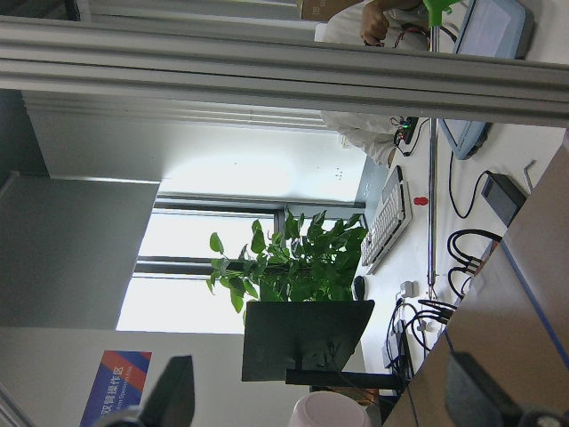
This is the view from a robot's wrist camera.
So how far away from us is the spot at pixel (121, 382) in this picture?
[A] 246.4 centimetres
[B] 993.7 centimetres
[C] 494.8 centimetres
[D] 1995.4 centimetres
[A] 246.4 centimetres
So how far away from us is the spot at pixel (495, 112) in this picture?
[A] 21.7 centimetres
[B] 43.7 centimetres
[B] 43.7 centimetres
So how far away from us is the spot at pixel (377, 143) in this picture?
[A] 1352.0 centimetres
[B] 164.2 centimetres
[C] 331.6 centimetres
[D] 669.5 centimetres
[B] 164.2 centimetres
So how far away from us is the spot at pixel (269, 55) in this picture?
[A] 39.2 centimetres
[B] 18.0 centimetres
[A] 39.2 centimetres
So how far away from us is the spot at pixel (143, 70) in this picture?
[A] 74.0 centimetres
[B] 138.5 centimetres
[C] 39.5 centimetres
[C] 39.5 centimetres
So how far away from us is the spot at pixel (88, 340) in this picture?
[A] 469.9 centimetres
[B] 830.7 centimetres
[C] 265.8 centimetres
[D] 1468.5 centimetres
[C] 265.8 centimetres
